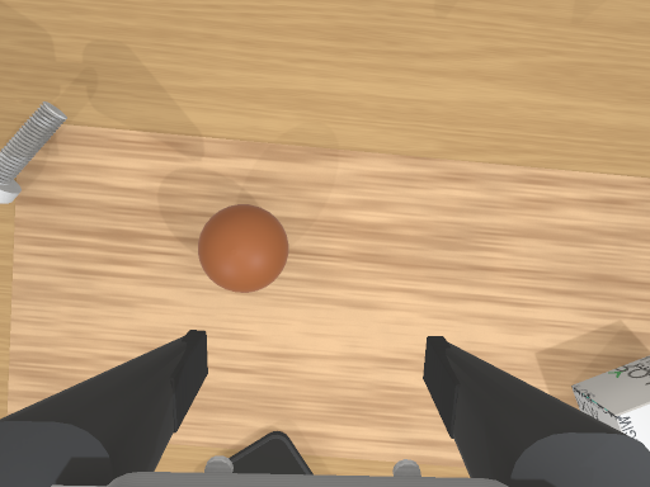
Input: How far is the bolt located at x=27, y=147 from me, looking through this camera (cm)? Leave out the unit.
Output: 24.7
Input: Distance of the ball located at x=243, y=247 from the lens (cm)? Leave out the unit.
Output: 21.5
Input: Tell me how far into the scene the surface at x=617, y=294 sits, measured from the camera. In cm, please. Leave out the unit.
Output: 27.6
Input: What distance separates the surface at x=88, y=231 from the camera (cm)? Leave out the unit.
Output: 27.0
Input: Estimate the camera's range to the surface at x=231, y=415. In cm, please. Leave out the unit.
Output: 27.9
